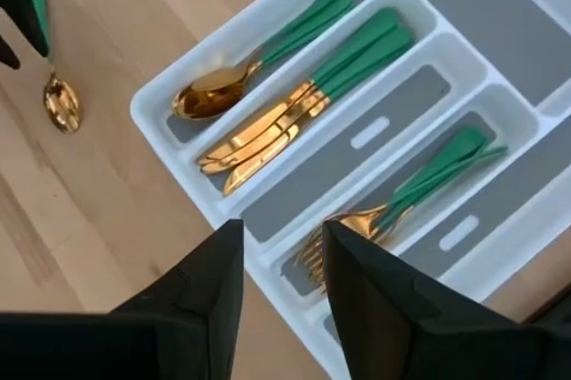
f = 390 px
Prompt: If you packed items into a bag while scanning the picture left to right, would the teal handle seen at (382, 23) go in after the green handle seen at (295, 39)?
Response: yes

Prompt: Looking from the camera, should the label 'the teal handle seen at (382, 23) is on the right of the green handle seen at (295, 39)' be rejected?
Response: no

